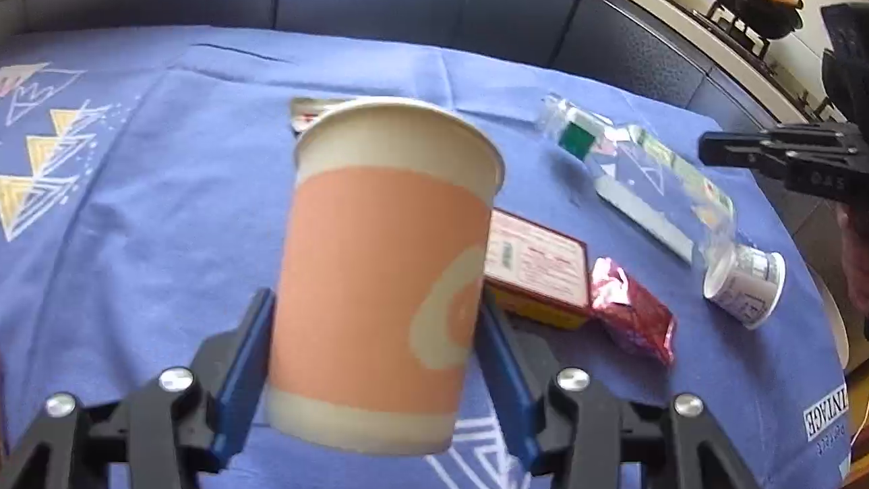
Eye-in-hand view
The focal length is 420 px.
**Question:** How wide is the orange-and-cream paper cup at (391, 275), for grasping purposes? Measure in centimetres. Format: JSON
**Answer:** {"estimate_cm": 5.1}

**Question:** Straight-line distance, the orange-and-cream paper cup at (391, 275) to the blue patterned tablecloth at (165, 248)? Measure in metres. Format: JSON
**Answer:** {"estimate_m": 0.175}

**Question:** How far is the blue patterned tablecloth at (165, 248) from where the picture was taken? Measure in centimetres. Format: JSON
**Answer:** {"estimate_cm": 21.4}

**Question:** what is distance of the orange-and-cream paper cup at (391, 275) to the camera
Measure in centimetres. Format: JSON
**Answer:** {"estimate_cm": 8.9}

